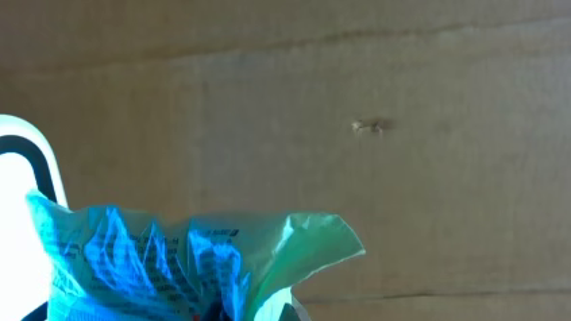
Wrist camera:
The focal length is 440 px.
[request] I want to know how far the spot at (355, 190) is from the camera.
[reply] It's about 23.7 centimeters away.
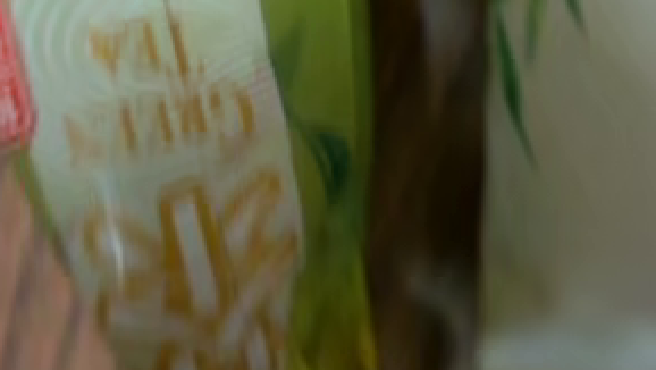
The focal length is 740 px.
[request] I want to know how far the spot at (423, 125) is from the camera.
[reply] It's about 13.1 centimeters away.
